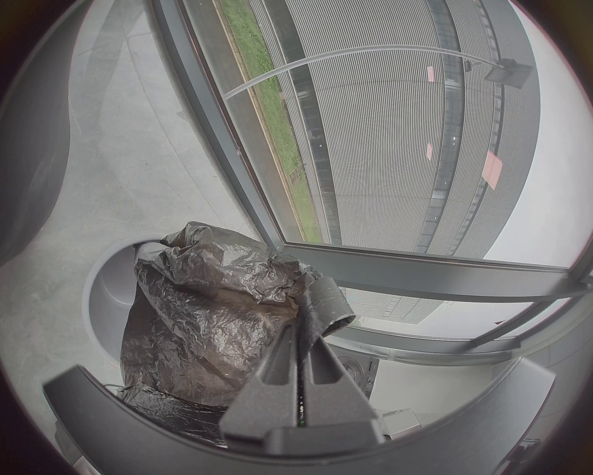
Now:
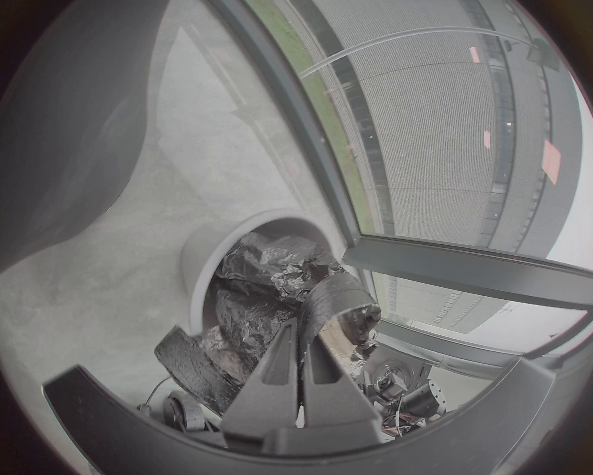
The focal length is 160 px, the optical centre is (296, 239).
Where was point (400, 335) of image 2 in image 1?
[344, 334]
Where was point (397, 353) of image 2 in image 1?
[345, 351]
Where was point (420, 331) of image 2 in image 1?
[363, 329]
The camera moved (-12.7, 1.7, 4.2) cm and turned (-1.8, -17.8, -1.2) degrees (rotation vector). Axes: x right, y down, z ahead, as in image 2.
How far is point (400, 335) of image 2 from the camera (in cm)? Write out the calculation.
Match in image 1: (344, 334)
Lens distortion: too large to triangulate
Depth ≈ 150.3 cm
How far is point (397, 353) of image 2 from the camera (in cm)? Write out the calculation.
Match in image 1: (345, 351)
Lens distortion: too large to triangulate
Depth ≈ 154.1 cm
